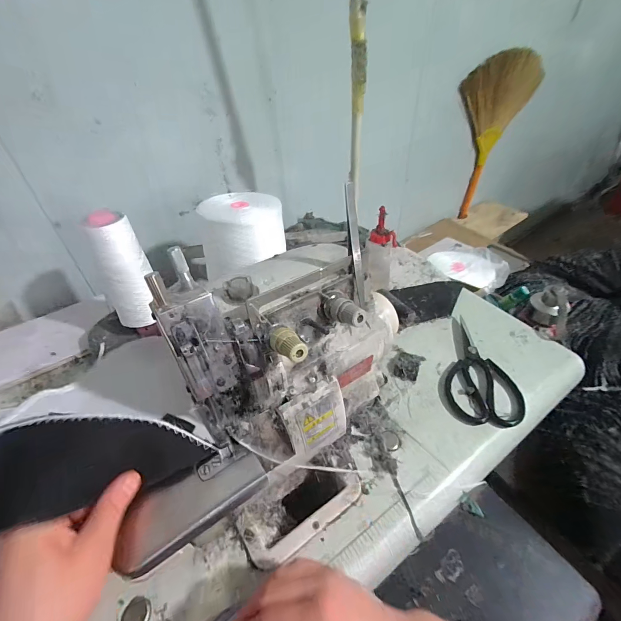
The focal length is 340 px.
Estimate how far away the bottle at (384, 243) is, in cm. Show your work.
Endpoints: (386, 213), (370, 286)
Real span ~ 12.9 cm
Apparent span = sqrt((386 - 370)**2 + (286 - 213)**2) = 75 px
Distance from the camera = focal length * real span / apparent span = 340 * 12.9 / 75 = 58.5 cm
